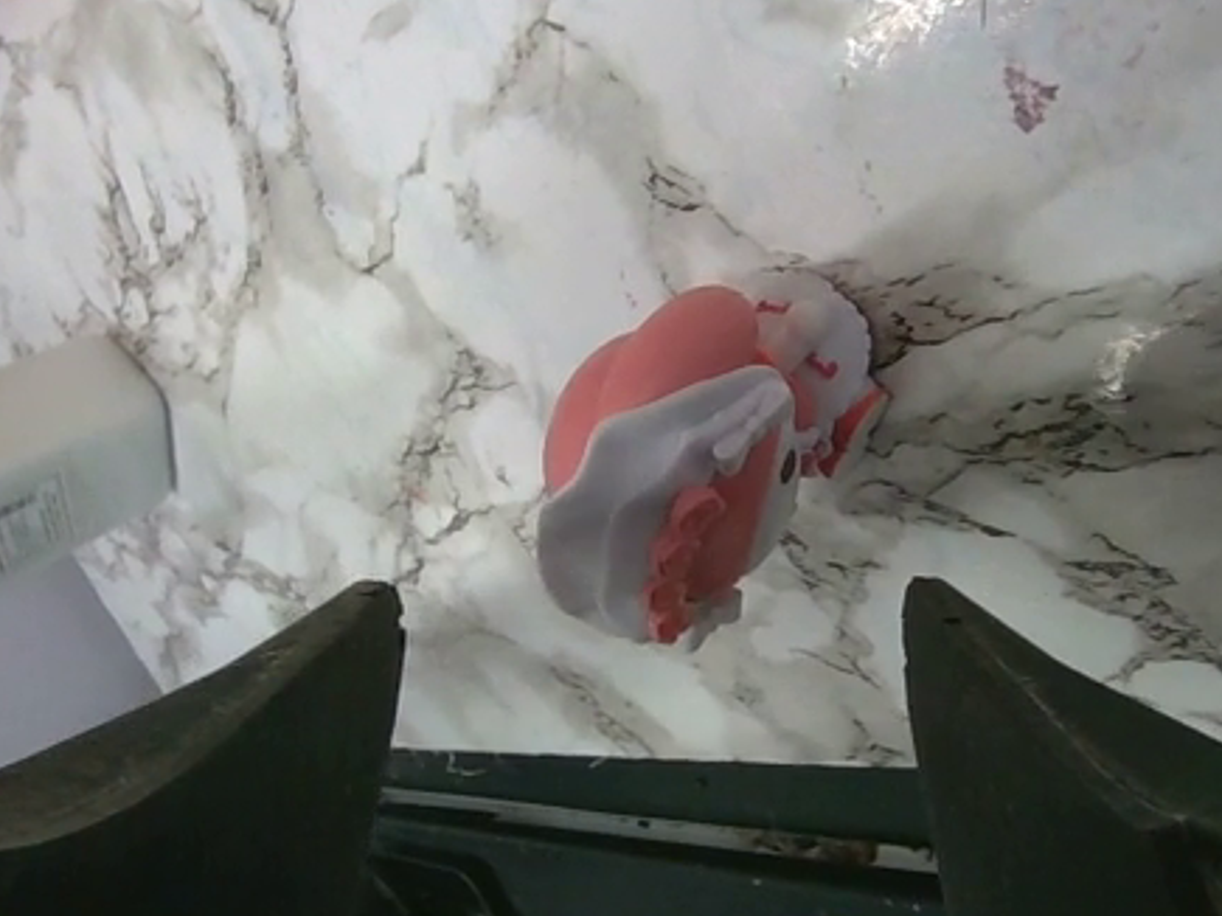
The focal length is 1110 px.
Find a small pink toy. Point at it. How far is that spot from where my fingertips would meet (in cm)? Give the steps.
Where the fingertips would meet: pixel (650, 610), depth ≈ 14.9 cm
Small pink toy: pixel (684, 436), depth ≈ 14.7 cm
Ahead = object depth - fingertip depth = 14.7 - 14.9 = -0.2 cm
Right of the fingertips ≈ 0.4 cm
Down from the fingertips ≈ -2.3 cm
Straight-line distance = √(ahead² + right² + down²) = √((-0.2)² + 0.4² + (-2.3)²) = 2.3 cm
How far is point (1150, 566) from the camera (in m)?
0.164
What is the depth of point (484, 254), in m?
0.239
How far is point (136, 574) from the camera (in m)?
0.588
